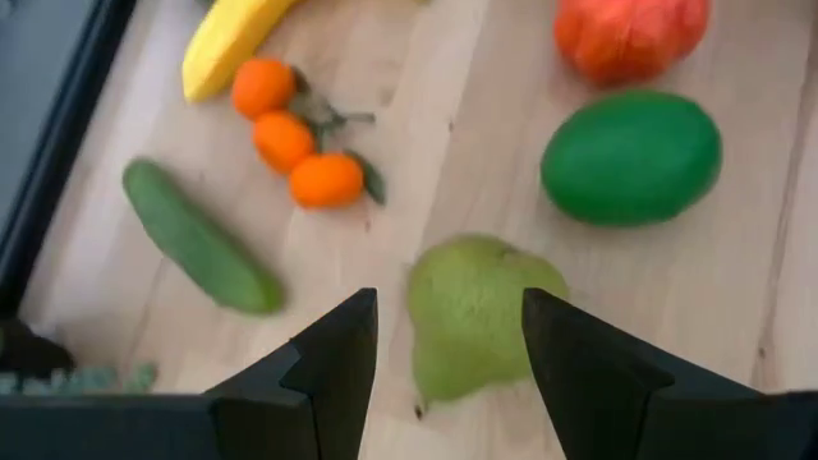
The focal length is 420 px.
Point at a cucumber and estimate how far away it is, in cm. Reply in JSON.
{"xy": [200, 237], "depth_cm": 25.8}
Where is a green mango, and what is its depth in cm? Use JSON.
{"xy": [633, 157], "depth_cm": 18.5}
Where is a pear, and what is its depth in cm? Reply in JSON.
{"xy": [476, 313], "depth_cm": 17.7}
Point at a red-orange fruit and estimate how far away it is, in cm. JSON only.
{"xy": [629, 35], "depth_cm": 20.7}
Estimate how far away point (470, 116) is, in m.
0.267
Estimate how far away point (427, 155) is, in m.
0.269
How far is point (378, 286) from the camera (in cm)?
26.1
